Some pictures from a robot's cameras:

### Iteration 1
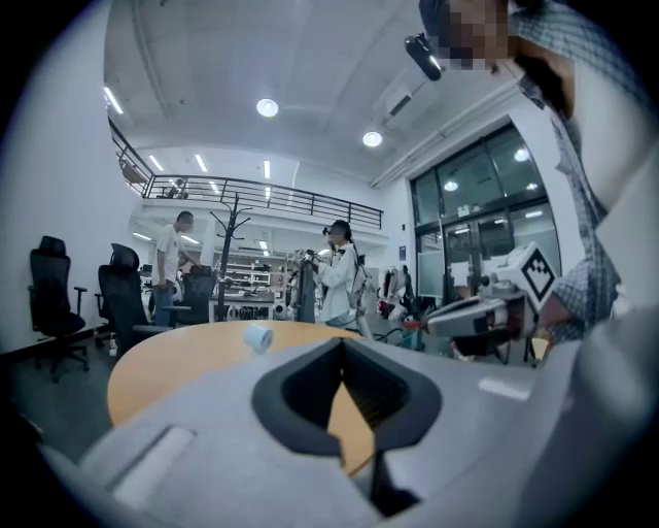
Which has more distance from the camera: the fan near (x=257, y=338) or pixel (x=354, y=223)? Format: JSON {"value": "pixel (x=354, y=223)"}
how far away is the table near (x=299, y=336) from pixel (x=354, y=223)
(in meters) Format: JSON {"value_m": 4.78}

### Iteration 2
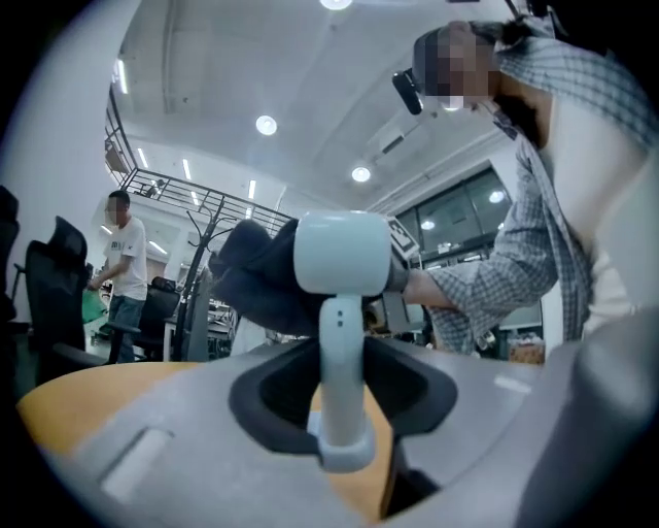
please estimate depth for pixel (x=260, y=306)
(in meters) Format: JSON {"value_m": 0.11}
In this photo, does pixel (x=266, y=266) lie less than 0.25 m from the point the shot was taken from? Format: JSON {"value": true}
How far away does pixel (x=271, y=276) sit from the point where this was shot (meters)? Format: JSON {"value_m": 0.11}
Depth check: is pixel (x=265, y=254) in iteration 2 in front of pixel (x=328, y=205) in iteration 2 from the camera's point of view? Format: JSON {"value": true}
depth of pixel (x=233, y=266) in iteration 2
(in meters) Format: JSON {"value_m": 0.11}
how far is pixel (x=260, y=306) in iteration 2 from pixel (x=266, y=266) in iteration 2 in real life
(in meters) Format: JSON {"value_m": 0.03}
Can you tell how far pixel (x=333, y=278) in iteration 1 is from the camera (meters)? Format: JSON {"value_m": 1.35}
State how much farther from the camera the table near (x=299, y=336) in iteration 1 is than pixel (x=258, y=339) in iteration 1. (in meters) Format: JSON {"value_m": 0.35}
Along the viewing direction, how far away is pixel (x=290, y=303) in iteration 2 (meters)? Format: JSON {"value_m": 0.12}
